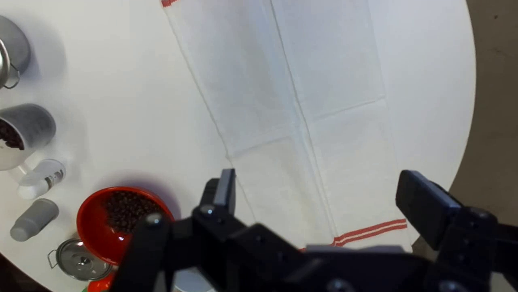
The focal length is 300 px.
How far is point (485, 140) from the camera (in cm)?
128.9
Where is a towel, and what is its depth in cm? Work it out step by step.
Location: (281, 54)
Opposite edges: (220, 136), (387, 109)
Size in pixels = √((387 - 220)² + (136 - 109)²) = 169 px
Physical size ≈ 27.7 cm
Distance from the camera = focal length · physical size / size in pixels = 300 · 27.7 / 169 = 49.2 cm
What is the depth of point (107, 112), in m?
0.47
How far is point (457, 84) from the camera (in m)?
0.47
